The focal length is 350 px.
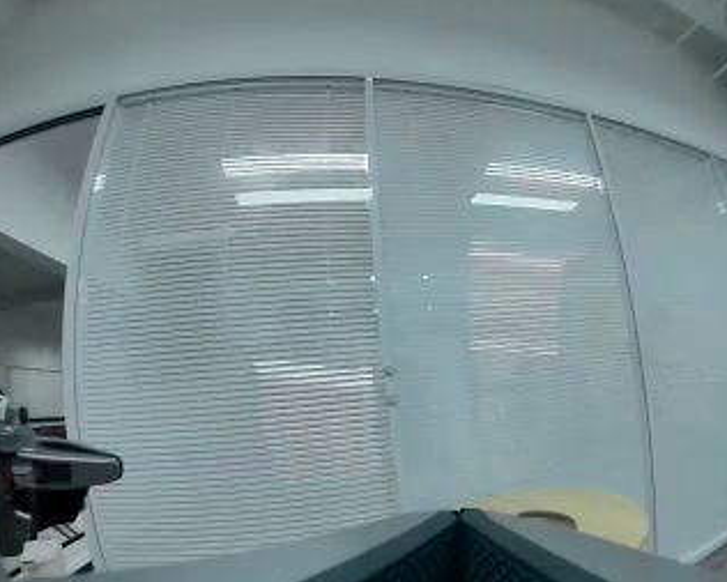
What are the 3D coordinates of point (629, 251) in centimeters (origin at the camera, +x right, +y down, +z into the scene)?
(115.8, -21.4, 125.6)

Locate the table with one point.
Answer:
(576, 511)

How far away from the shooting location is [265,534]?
0.957 meters

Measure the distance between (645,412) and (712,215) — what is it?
130.3 centimetres

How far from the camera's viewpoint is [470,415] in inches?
42.71

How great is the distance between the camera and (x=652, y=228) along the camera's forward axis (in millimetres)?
1294

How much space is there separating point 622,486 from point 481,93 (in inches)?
71.78

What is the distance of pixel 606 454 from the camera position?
1037 millimetres

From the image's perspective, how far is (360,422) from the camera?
1.065m

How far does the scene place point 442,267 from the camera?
3.993 feet

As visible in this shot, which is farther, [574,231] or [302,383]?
[574,231]

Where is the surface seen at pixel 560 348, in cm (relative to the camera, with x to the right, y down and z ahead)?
(73.4, 20.7, 115.0)

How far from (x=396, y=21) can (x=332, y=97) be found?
579 mm

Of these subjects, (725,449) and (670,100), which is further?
(670,100)

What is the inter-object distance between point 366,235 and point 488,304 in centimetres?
49.8

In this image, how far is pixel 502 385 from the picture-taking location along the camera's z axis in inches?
43.87

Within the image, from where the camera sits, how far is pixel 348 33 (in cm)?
146.7
